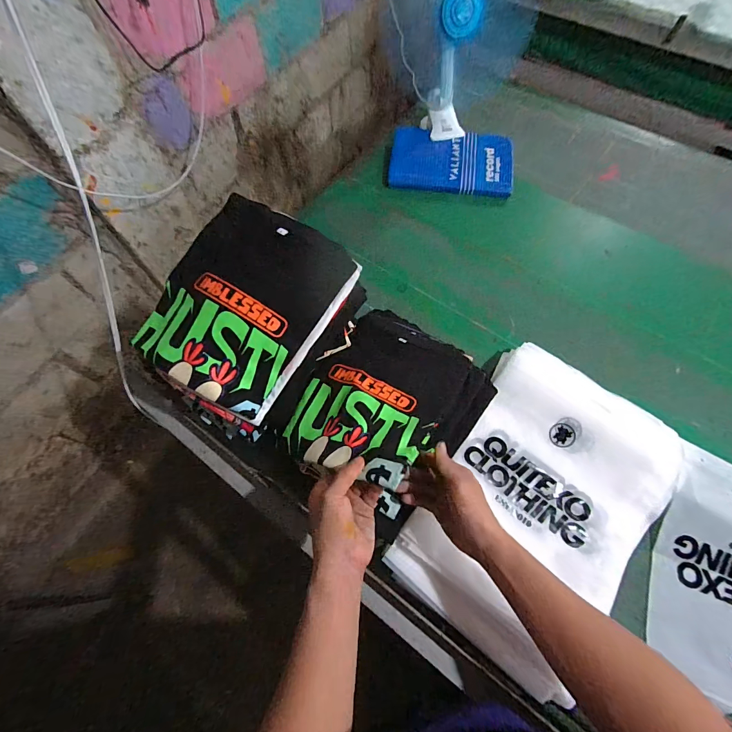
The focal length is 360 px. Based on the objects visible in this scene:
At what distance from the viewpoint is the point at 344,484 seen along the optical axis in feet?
1.31

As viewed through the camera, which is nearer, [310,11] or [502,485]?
[502,485]

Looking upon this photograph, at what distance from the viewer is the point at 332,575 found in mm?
360

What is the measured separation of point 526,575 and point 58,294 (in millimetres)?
1370

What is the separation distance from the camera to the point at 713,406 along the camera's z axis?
59.7 cm

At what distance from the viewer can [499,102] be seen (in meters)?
1.00

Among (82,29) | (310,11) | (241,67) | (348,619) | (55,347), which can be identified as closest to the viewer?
(348,619)

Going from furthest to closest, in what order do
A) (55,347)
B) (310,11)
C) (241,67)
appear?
(310,11), (241,67), (55,347)

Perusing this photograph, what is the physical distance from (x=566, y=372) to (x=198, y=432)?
0.61 m

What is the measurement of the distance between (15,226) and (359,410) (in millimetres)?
1091

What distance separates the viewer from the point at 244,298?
1.576 ft

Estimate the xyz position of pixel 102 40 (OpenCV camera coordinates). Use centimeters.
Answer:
(-64.8, -80.0, 88.3)

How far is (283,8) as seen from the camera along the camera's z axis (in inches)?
54.39

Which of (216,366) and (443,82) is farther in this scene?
(443,82)

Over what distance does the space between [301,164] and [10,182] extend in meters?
1.26

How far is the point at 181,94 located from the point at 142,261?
0.56 meters

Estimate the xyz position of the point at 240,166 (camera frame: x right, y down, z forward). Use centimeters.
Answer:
(-52.8, -84.0, 151.6)

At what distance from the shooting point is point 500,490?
53.1cm

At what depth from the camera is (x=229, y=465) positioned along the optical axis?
1.931ft

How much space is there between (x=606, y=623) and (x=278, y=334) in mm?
473

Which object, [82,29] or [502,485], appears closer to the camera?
[502,485]

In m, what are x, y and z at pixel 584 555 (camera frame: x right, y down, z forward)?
(0.301, 0.262, 0.497)

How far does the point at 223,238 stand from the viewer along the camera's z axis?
516 millimetres
